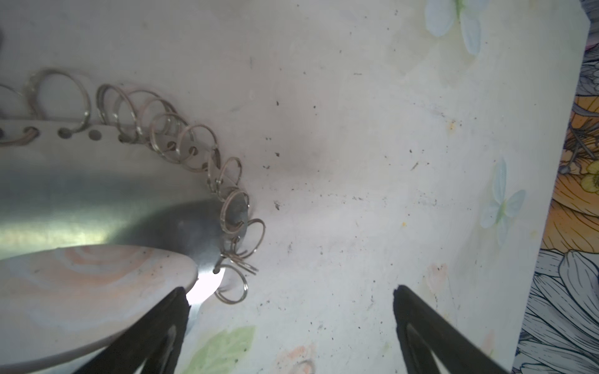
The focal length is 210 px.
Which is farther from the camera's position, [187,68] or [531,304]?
[531,304]

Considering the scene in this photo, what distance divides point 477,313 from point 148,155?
1.330ft

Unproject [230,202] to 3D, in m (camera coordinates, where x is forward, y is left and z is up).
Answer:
(0.122, 0.036, -0.012)

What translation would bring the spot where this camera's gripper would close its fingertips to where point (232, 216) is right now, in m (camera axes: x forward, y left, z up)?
(0.030, 0.035, 0.031)

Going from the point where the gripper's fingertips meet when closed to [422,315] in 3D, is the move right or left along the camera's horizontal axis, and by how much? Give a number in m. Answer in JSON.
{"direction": "right", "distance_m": 0.048}

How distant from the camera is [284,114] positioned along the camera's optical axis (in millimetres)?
131

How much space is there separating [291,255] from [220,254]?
0.05 metres

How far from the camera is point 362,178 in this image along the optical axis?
16.5 centimetres

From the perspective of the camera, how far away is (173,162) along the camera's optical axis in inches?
4.24

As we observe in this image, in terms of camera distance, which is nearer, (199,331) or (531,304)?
(199,331)

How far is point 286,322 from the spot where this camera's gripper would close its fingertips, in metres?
0.07

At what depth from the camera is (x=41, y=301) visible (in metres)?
0.09

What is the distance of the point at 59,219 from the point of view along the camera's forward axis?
3.65 inches

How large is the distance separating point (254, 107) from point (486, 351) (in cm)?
44.8

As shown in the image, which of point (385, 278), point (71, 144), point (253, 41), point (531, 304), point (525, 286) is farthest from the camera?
point (531, 304)

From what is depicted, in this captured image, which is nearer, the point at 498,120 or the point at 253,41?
the point at 253,41

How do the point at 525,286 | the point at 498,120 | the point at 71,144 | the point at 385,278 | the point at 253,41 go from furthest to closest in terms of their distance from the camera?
the point at 525,286
the point at 498,120
the point at 385,278
the point at 253,41
the point at 71,144

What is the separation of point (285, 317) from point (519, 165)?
35.2cm

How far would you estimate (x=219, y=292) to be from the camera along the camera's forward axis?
0.13 m

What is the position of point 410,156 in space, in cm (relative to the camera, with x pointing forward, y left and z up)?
(18.5, -10.4, 1.9)

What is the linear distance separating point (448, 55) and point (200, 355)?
0.958ft

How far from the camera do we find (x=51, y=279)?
9.4 centimetres

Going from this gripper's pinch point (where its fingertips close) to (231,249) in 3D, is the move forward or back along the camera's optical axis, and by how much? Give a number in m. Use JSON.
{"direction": "forward", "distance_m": 0.033}

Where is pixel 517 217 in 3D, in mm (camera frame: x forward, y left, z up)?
(295, -317, -49)

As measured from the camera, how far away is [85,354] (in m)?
0.10

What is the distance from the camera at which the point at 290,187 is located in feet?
0.46

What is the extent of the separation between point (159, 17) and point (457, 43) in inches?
9.47
